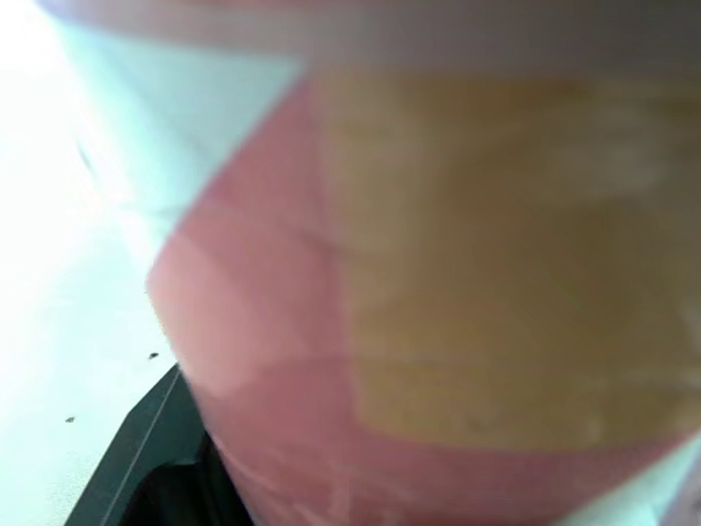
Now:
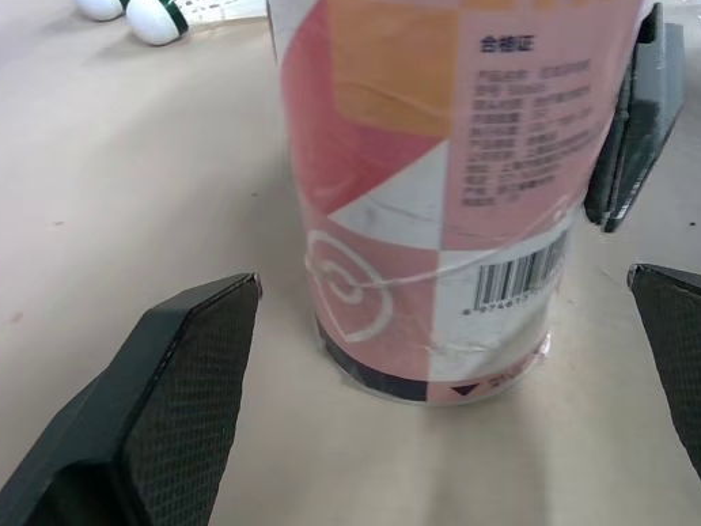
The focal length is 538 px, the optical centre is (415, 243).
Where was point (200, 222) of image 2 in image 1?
out of view
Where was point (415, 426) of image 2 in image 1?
out of view
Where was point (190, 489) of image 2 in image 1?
on the gripper
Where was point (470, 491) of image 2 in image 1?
out of view
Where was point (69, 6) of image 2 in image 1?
out of view
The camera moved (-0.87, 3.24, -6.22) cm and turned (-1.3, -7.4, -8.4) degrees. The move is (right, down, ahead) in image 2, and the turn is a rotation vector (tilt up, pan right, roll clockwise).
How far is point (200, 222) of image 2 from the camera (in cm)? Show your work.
Same point in image 1: out of view, so can't triangulate
Depth: about 17.0 cm
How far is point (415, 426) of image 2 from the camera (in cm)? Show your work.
Same point in image 1: out of view, so can't triangulate
Depth: about 11.9 cm
